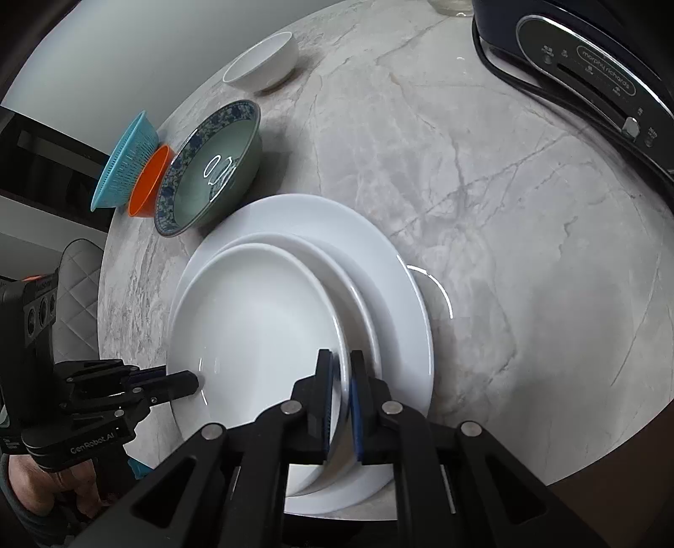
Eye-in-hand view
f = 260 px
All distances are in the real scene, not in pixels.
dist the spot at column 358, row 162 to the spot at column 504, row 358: 16 cm.
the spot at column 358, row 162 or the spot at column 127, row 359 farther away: The spot at column 127, row 359.
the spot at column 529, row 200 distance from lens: 12 cm.
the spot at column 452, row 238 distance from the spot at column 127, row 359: 45 cm.
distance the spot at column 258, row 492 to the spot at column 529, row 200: 19 cm.
